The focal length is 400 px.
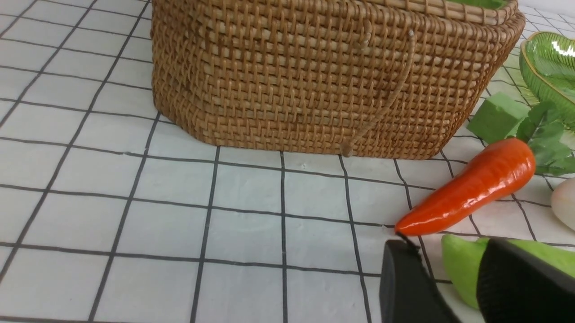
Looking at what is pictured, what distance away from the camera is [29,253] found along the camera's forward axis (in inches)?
8.13

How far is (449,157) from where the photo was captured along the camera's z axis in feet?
1.119

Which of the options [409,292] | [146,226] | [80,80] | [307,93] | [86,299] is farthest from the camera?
[80,80]

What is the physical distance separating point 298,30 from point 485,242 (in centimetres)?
16.7

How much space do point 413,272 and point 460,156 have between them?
278 mm

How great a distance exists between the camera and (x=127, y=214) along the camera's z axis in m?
0.235

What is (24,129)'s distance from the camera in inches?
10.52

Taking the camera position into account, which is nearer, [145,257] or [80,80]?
[145,257]

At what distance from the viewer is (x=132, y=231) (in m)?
0.228

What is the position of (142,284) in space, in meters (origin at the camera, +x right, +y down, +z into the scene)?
(-0.074, 0.060, 0.207)

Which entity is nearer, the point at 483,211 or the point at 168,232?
the point at 168,232

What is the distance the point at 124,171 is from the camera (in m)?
0.259

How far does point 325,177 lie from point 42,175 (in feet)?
0.589

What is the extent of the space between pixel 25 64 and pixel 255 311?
266mm

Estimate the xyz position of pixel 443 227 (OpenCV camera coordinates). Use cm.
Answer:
(10.2, 4.0, 26.9)

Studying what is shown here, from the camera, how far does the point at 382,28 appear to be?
246mm

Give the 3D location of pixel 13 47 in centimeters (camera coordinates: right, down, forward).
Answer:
(-22.4, -9.7, 33.0)

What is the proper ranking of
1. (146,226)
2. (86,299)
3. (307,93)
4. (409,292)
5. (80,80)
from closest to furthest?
(409,292) → (86,299) → (146,226) → (307,93) → (80,80)

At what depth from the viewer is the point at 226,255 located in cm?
22.9

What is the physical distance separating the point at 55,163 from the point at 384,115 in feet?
0.716

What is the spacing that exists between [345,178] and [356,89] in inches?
2.57

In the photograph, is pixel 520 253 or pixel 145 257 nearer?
pixel 520 253

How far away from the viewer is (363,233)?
260mm
